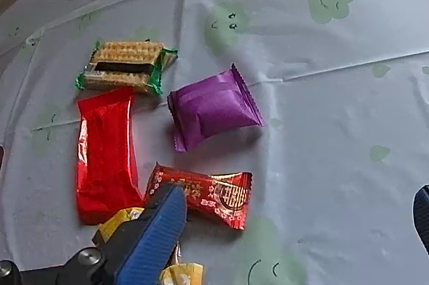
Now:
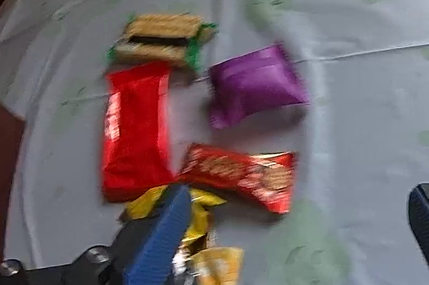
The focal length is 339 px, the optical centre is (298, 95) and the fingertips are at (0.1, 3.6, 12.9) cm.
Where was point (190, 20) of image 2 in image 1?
[152, 46]
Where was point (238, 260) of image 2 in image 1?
[200, 274]
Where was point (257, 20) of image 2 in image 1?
[215, 44]
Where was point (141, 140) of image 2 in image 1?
[110, 165]
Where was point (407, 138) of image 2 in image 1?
[358, 154]
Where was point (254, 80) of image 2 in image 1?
[210, 104]
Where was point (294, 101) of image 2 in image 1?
[250, 123]
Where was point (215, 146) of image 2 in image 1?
[176, 169]
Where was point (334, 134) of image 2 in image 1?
[288, 153]
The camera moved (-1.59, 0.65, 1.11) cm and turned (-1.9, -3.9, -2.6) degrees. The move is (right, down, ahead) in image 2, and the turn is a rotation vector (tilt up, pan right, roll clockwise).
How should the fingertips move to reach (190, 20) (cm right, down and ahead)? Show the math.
Match in image 1: (152, 46)
Lens distortion: too large to triangulate
Estimated depth ≈ 27.9 cm
Right of the camera ≈ -9.4 cm
Down from the camera ≈ -6.6 cm
From the fingertips = (right, down, depth) - fingertips = (-9.4, -6.6, 27.9) - (0.1, 3.6, 12.9) = (-9.5, -10.2, 15.0) cm
Between the fingers? no
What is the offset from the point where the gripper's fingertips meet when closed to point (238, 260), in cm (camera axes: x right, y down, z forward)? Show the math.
Match in image 1: (200, 274)
Lens distortion: too large to triangulate
Estimated depth ≈ 16.1 cm
Right of the camera ≈ -3.2 cm
Down from the camera ≈ 8.7 cm
From the fingertips = (right, down, depth) - fingertips = (-3.2, 8.7, 16.1) - (0.1, 3.6, 12.9) = (-3.3, 5.1, 3.2) cm
Between the fingers? no
